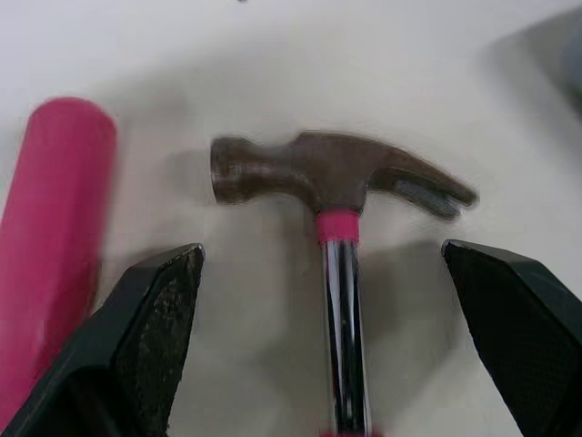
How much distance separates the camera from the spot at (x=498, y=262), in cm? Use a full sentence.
From the viewpoint of this photo, the spot at (x=498, y=262) is 7.6 cm away.
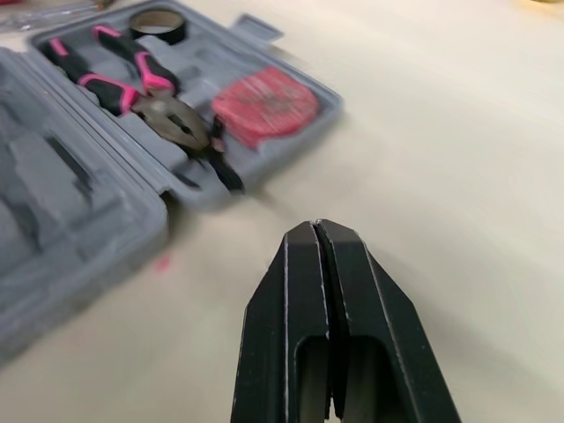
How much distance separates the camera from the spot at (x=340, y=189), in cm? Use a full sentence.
From the viewpoint of this photo, the spot at (x=340, y=189) is 19.6 cm away.
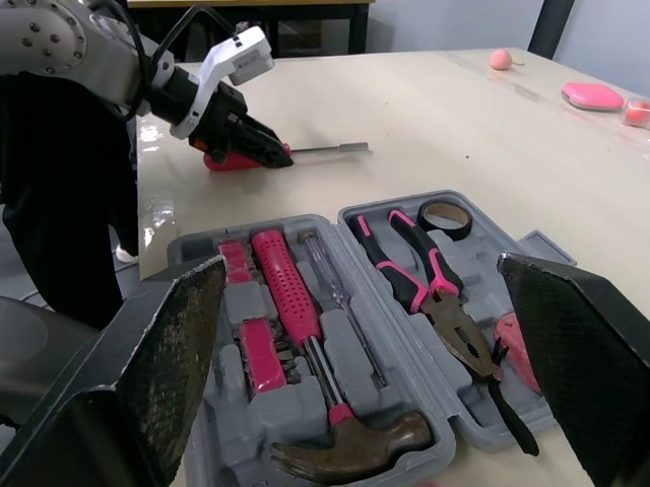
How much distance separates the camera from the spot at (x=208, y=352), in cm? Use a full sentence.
From the viewpoint of this photo, the spot at (x=208, y=352) is 8.6 cm away.
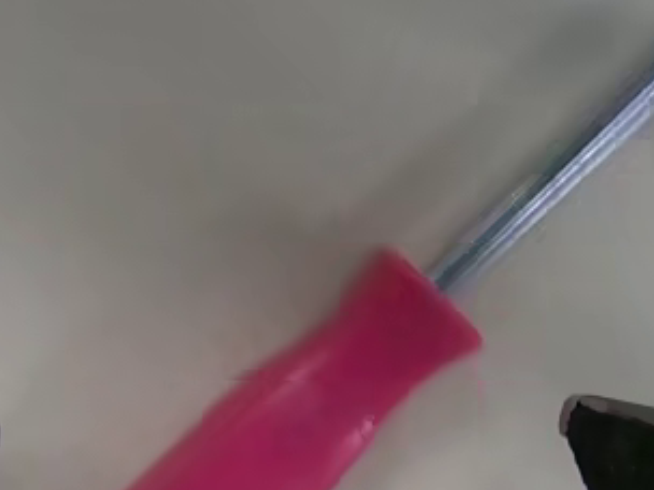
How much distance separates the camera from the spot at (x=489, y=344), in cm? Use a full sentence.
From the viewpoint of this photo, the spot at (x=489, y=344) is 12.3 cm away.
